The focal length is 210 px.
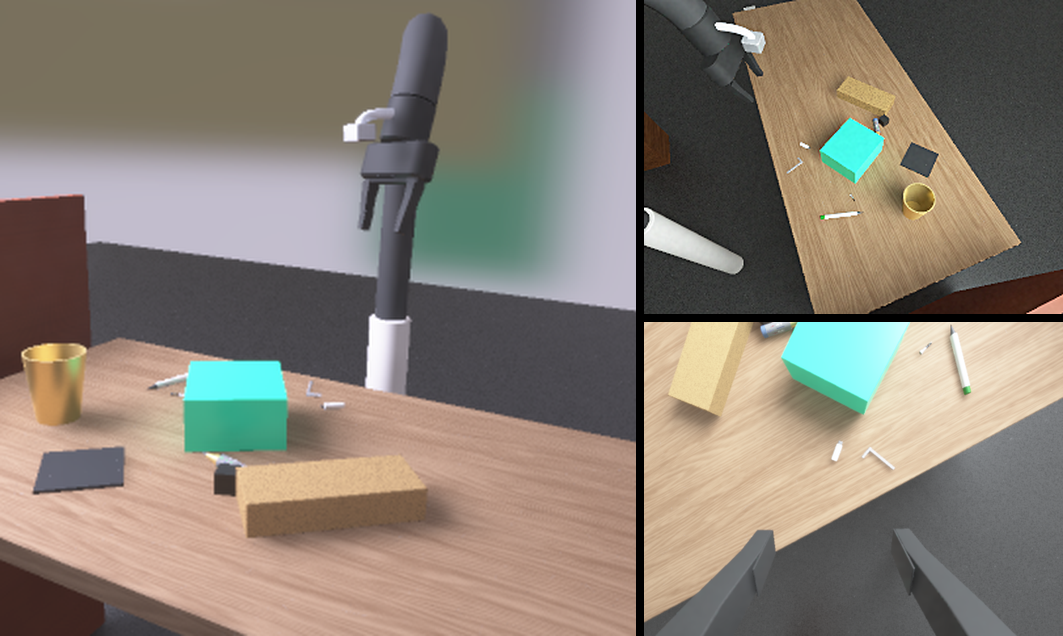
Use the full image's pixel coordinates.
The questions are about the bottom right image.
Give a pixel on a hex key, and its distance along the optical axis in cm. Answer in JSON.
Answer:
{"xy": [878, 457], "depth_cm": 38.7}

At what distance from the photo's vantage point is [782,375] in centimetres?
38.1

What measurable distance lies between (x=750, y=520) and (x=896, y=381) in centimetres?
38.3

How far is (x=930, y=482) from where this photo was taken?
1112 mm

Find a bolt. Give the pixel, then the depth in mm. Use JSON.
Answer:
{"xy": [922, 351], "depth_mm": 383}

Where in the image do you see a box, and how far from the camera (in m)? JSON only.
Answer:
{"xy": [844, 344], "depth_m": 0.312}

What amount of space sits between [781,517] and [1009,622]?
4.528ft

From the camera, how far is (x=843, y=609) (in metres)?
1.11

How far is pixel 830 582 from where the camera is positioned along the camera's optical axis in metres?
1.11

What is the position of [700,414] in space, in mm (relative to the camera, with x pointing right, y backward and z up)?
(-302, -377, 127)

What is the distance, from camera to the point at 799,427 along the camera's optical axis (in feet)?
1.26

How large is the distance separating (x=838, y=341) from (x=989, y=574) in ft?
4.26

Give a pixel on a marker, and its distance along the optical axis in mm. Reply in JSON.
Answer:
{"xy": [779, 326], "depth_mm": 362}

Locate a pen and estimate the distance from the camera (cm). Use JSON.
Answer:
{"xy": [960, 362], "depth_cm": 38.2}

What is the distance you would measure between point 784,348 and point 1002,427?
42.3 cm

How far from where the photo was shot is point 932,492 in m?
1.11

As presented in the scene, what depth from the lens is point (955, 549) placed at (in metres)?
1.13

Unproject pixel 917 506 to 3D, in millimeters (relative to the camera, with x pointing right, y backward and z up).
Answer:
(328, -1113, -142)

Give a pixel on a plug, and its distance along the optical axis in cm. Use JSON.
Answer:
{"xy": [837, 451], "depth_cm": 38.1}

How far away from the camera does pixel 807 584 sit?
1.10 m
